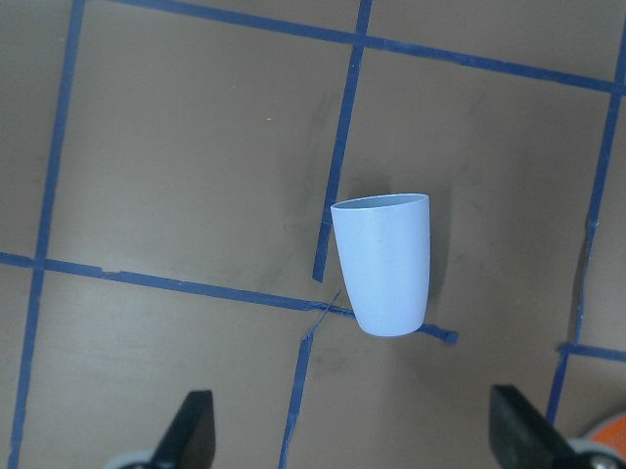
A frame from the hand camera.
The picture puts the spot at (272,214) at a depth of 40 centimetres.
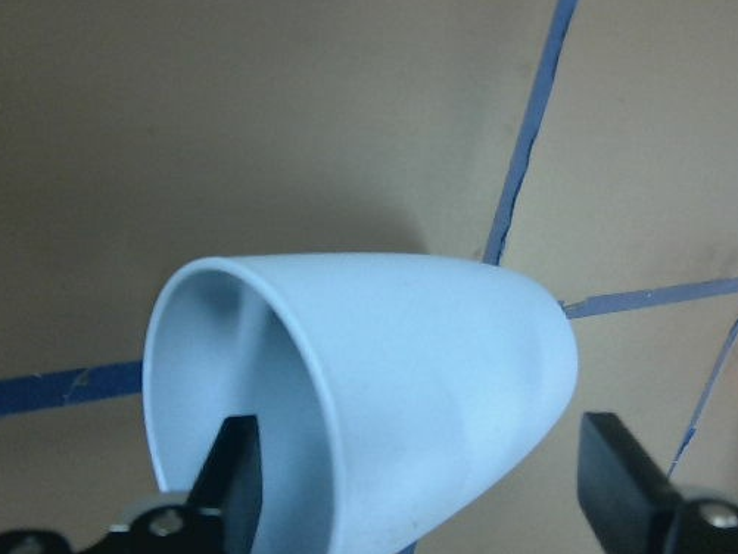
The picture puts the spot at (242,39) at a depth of 16 centimetres.
